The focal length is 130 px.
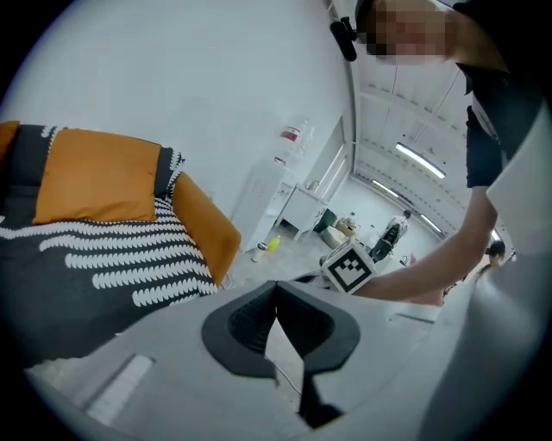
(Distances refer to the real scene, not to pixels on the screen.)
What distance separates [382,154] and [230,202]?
3981 mm

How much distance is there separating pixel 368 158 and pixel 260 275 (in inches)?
192.59

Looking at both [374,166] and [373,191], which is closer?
[374,166]

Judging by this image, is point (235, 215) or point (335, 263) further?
point (235, 215)

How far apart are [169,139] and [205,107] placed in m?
0.285

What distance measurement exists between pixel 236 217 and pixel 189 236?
28.77 inches

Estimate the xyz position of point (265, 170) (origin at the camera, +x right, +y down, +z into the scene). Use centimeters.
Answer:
(-8.2, -39.8, 103.2)

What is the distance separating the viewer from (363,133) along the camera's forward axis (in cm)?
263.6

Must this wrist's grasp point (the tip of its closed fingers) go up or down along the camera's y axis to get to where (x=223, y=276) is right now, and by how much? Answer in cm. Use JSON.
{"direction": "down", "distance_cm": 17.8}

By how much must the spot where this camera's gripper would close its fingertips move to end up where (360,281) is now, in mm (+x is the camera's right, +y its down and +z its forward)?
(125, 46, 62)

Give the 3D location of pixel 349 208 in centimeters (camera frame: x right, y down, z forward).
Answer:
(317.6, -43.7, 509.0)

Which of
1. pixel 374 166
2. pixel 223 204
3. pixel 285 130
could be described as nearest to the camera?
pixel 285 130

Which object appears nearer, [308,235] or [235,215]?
[235,215]

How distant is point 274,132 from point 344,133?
8.763ft

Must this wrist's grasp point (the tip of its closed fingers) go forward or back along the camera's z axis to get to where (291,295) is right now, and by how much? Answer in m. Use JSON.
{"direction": "back", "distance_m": 0.026}

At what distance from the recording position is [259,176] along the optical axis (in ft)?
3.488

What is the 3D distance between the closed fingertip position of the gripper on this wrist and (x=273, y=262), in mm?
1277

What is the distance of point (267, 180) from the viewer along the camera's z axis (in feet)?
3.371

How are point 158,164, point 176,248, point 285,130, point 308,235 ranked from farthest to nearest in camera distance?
point 308,235 → point 285,130 → point 158,164 → point 176,248

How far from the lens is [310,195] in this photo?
1923 mm

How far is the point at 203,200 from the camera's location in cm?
51.7

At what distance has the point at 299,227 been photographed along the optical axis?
2.060 metres

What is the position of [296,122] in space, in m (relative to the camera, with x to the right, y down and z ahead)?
(0.173, -0.788, 0.921)

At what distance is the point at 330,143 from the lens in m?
2.530

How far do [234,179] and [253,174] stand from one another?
209 mm

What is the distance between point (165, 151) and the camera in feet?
1.733

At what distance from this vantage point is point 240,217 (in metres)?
1.186
